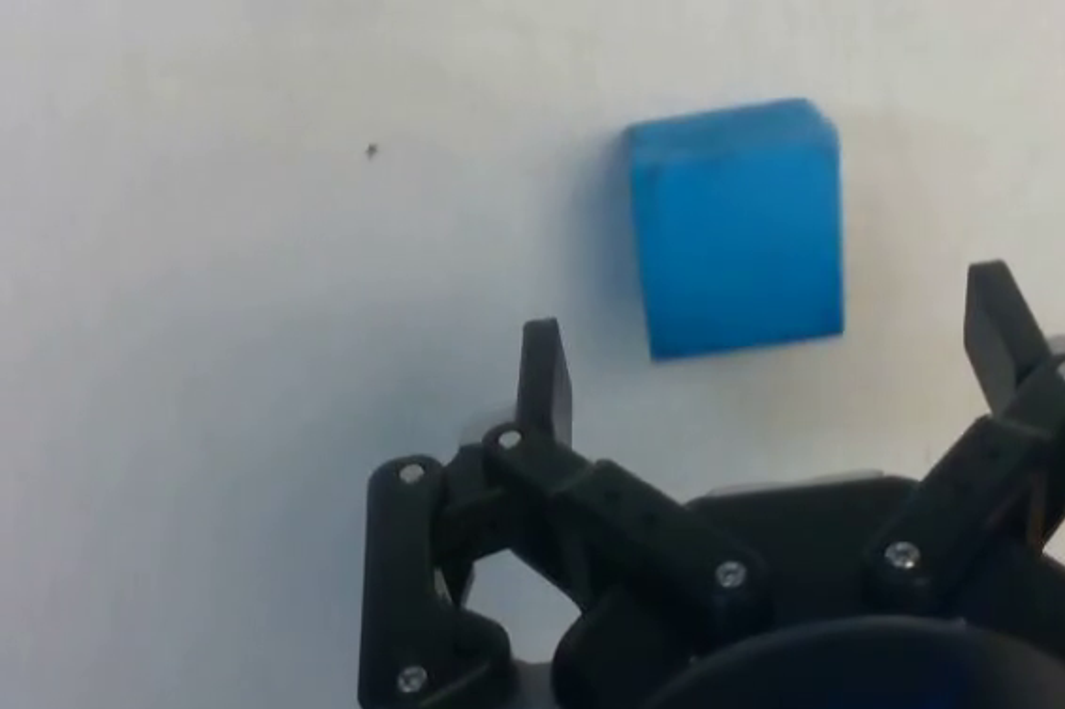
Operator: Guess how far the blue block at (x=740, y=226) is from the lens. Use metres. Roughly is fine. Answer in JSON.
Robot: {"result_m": 0.27}
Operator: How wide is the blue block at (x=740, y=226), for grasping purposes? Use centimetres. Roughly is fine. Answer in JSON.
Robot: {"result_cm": 5}
